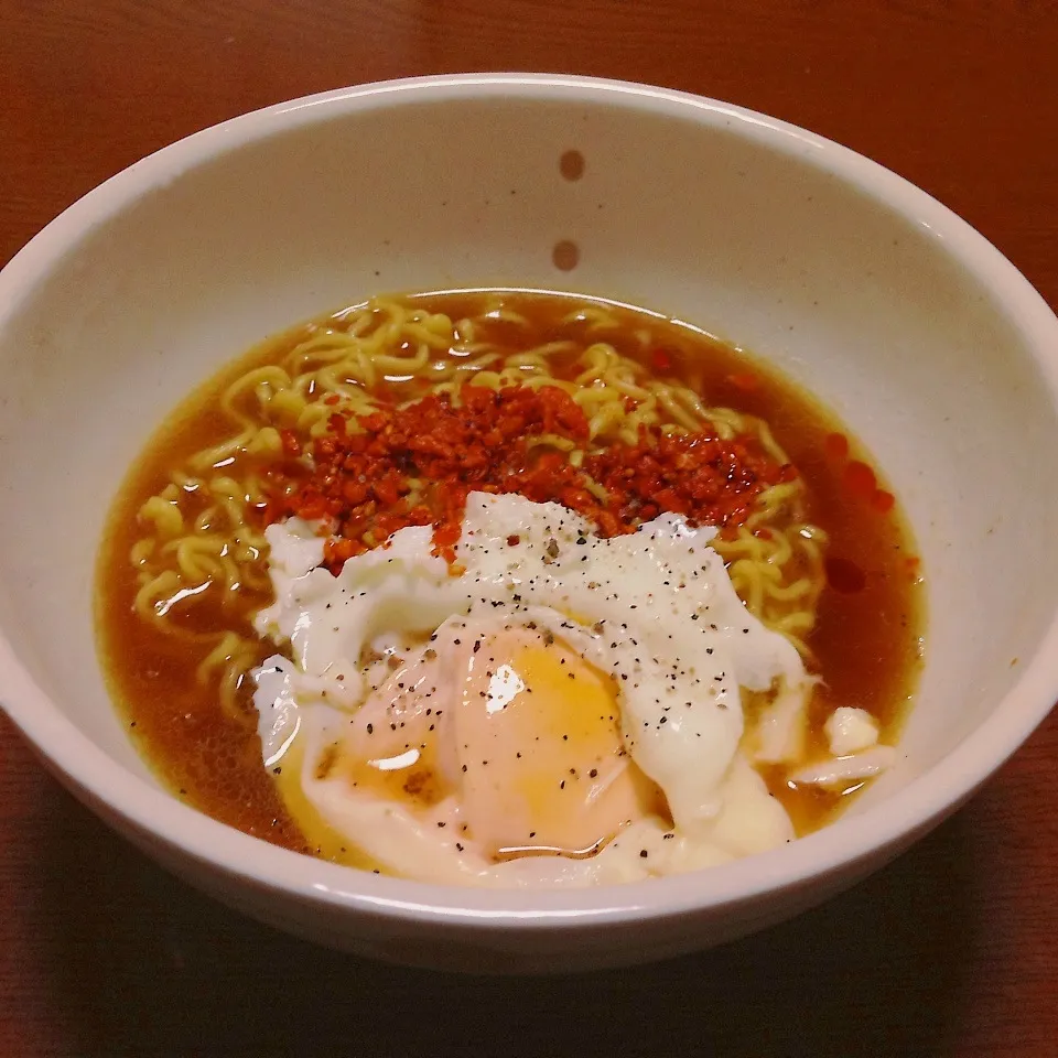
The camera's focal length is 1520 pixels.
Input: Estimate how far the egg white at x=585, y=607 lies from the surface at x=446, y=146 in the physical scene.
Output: roughly 10.5 cm
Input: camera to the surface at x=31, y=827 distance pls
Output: 25.5 cm or so.
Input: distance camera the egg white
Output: 28.3 cm from the camera.
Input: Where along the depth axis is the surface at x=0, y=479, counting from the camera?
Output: Estimated at 26.5 cm.
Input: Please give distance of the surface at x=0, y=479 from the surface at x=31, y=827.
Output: Roughly 6.0 cm in a straight line.
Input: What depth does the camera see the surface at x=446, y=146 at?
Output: Somewhere near 31.9 cm.
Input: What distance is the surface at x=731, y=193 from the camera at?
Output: The surface at x=731, y=193 sits about 31.7 cm away.
